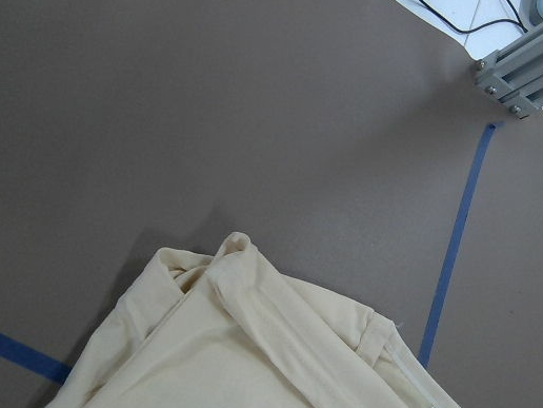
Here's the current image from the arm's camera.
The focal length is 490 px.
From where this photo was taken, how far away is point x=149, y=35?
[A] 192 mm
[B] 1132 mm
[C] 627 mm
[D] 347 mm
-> [D]
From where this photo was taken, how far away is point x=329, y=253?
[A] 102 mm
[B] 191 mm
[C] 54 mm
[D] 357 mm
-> [D]
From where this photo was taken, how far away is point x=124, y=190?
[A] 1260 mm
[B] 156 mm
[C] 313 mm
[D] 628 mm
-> [C]
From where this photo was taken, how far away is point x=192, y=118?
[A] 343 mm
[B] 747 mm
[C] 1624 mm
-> [A]
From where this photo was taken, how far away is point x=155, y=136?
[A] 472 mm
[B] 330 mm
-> [B]
